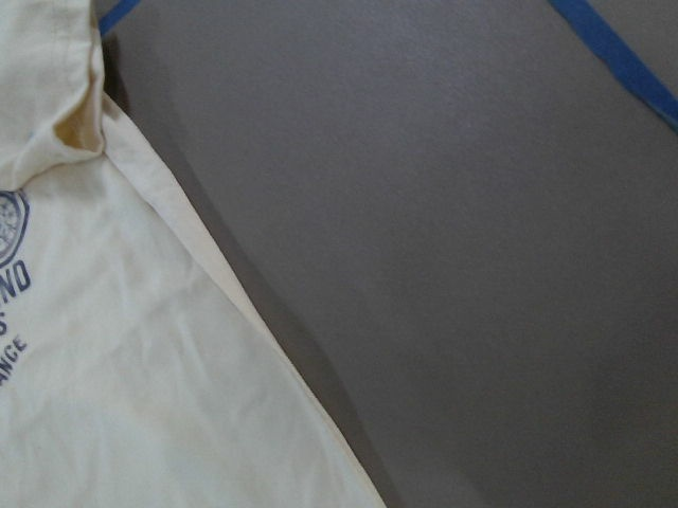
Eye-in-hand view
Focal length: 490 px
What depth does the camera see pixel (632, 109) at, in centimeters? About 17.0cm.
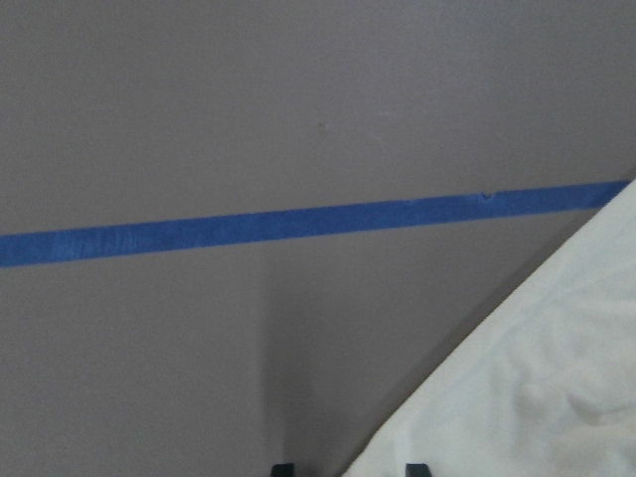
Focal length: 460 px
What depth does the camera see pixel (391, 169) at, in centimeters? About 16.7cm.
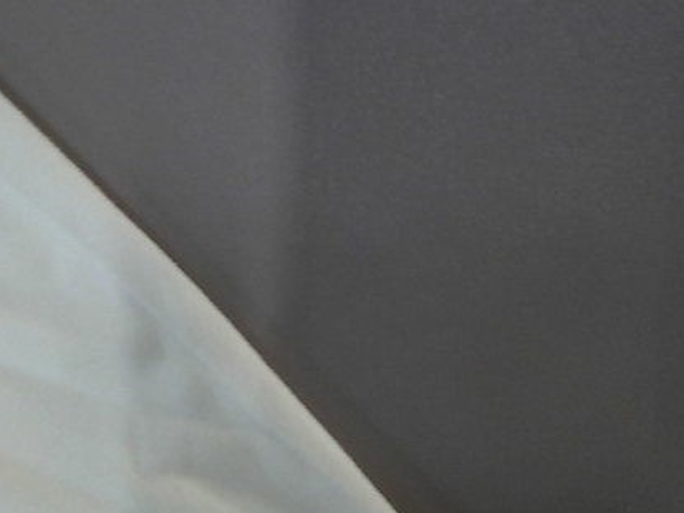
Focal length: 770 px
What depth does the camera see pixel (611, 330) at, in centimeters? About 15.4cm.
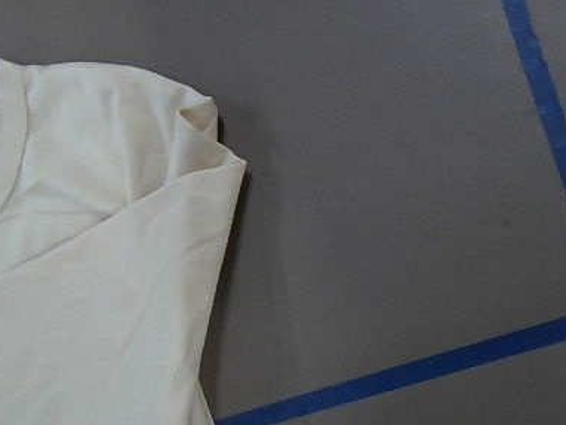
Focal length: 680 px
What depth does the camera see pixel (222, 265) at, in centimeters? About 34.4cm.
